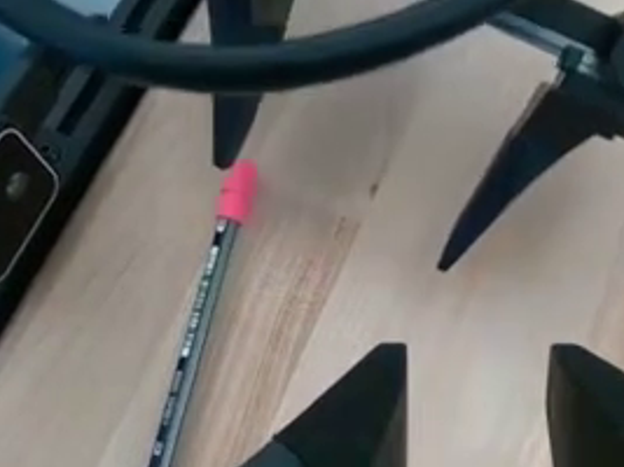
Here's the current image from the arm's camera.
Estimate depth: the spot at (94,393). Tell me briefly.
26.8 centimeters or so.
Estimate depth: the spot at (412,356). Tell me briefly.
27.0 centimeters or so.
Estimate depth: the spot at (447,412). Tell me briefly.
26.3 centimeters or so.
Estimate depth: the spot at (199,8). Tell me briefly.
32.0 centimeters or so.
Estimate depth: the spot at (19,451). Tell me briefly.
26.2 centimeters or so.
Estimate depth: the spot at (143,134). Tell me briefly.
30.1 centimeters or so.
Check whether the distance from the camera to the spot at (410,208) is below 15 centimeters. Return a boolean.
false
